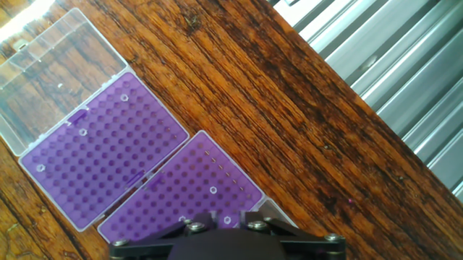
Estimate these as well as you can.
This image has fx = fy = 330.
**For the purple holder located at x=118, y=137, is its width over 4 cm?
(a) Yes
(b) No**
a

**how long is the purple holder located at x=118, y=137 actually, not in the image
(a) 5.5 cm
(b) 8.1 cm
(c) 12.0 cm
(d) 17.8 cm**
c

